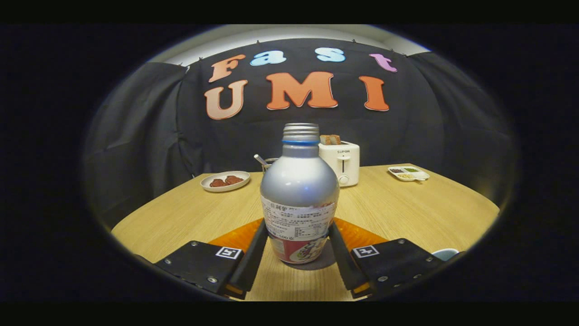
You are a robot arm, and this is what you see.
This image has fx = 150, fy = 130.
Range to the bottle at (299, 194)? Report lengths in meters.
approx. 0.091 m
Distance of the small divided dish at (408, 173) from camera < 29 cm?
no
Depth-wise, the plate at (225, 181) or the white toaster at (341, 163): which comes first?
the white toaster
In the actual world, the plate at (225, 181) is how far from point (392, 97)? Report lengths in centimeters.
approx. 91.7 cm
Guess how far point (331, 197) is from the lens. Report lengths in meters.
approx. 0.098 m
